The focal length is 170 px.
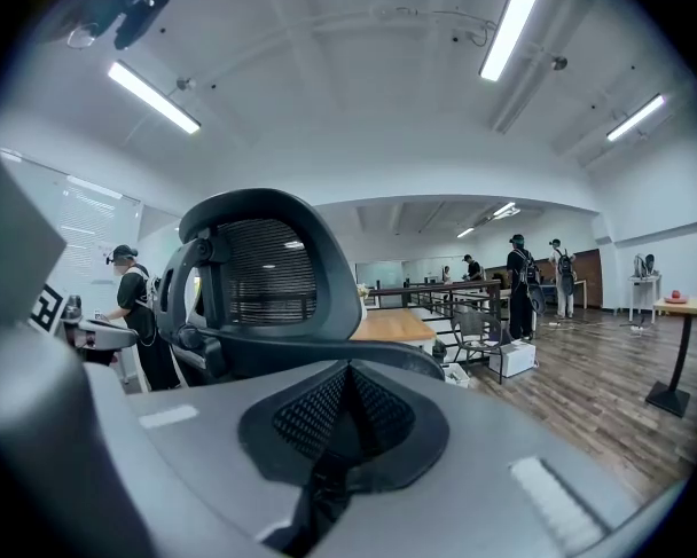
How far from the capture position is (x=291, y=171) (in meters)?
2.164

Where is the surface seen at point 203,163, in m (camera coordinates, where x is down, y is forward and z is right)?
(-2.064, 2.190, -2.599)

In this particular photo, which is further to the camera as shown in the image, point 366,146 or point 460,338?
point 366,146

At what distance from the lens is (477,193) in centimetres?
178.2

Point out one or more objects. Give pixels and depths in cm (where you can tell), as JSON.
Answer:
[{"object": "chair", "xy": [267, 272]}, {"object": "desk", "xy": [399, 325], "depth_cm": 115.7}]

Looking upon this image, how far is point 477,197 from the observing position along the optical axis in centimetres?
184.7

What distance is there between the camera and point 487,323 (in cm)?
159.4

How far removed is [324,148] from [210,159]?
2124 millimetres

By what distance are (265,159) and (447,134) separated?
2.675 meters

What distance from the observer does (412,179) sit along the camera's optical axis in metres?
1.922

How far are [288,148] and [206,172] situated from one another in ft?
5.431

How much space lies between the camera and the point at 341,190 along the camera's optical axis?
207.3cm

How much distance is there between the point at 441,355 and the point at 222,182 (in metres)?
4.119

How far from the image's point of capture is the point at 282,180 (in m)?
2.197

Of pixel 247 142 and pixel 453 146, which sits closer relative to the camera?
pixel 453 146

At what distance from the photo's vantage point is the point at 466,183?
5.924ft

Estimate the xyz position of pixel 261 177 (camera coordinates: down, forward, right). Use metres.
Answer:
(-1.545, 2.234, -1.314)
